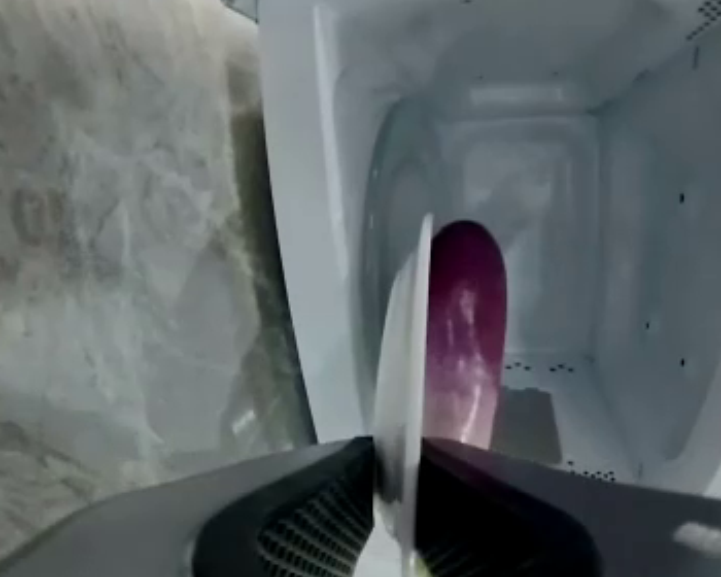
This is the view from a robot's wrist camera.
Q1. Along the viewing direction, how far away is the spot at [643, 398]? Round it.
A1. Its depth is about 18 centimeters.

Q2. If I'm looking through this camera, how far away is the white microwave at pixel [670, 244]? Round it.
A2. 16 centimeters.

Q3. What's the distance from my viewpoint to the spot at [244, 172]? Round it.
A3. Its depth is about 13 centimeters.

